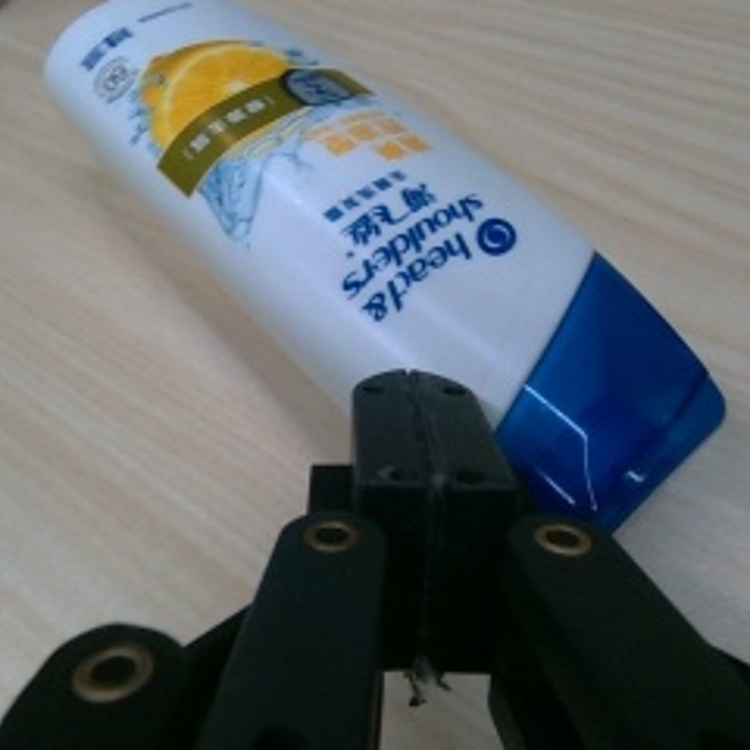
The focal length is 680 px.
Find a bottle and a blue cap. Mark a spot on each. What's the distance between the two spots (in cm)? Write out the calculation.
Bottle: at (382, 248), depth: about 12.7 cm
Blue cap: at (620, 407), depth: about 10.3 cm
Offset in the image plane: about 4.5 cm
Depth offset = 12.7 - 10.3 = 2.4 cm
Straight-line distance = sqrt(offset in the image plane^2 + depth offset^2) = sqrt(4.5^2 + 2.4^2) = 5.1 cm
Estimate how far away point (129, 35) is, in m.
0.157
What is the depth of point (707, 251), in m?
0.152
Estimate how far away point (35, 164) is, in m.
0.194
